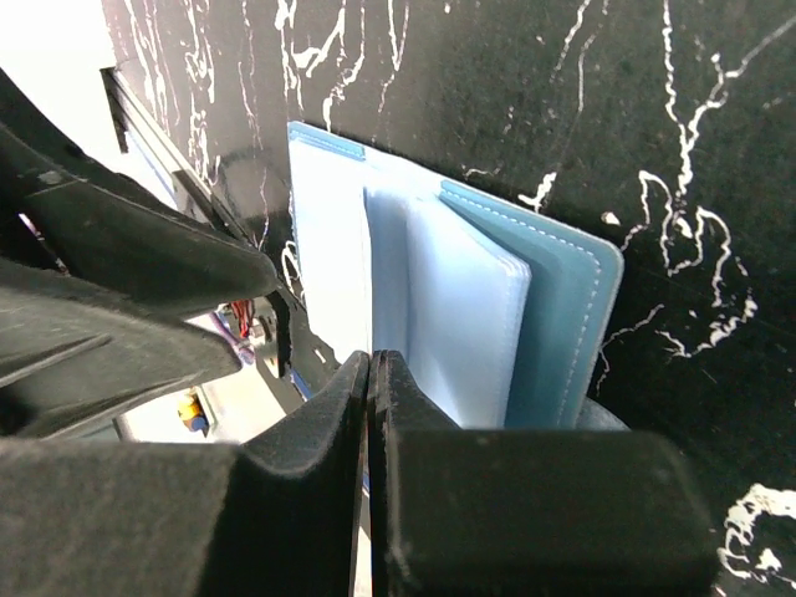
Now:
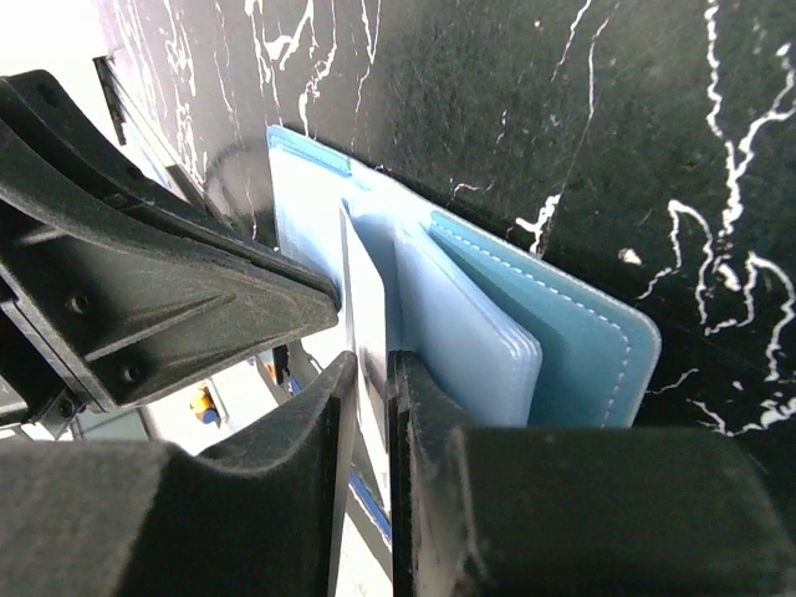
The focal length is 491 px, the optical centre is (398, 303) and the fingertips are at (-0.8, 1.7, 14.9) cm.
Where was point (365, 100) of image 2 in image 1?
[388, 102]
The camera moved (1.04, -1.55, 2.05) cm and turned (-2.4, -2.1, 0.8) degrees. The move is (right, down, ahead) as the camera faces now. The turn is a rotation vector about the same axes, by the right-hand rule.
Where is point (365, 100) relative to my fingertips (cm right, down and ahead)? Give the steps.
In image 1: (388, 102)
Lens distortion: small
Corrected for the turn = (388, 102) rotated by (2.4, 2.1, -0.8) degrees = (403, 78)
Shift in x = 403 - 365 = 38 px
Pixels from centre = 403 - 398 = 5 px
Depth = (focal length · move right - pixels from centre · move ahead) / shift = (491 · 1.04 - 5 · 2.05) / 38 = (510.64 - 10.25) / 38 = 500.39 / 38 = 13.2 cm
Right of the camera = (x - centre x) · depth / focal length = (365 - 398) · 13.2 / 491 = -0.9 cm
Down from the camera = (y - centre y) · depth / focal length = (100 - 303) · 13.2 / 491 = -5.5 cm
From the fingertips = (right, down, depth) - fingertips = (-0.9, -5.5, 13.2) - (-0.8, 1.7, 14.9) = (-0.1, -7.2, -1.7) cm
Would closing now pinch that exact spot? no
